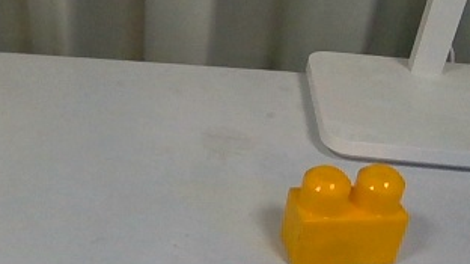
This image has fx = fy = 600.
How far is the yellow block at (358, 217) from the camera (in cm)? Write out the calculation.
True size ≈ 7.1 cm
Opposite edges: (283, 217), (408, 217)
Size in pixels = 408 − 283 = 125 px
Distance from the camera = focal length × true size ÷ size in pixels = 600 × 7.1 ÷ 125 = 34.1 cm
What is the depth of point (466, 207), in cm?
42.0
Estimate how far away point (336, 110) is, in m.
0.489
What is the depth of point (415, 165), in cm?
46.4
